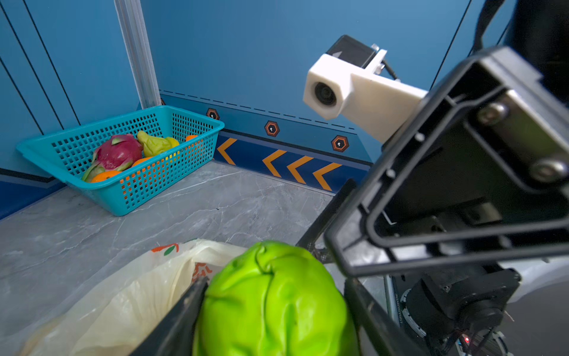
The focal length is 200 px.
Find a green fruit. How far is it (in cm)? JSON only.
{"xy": [275, 309], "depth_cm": 7.0}
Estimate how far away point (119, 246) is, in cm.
36.0
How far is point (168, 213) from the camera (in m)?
0.431
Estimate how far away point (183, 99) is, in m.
0.630
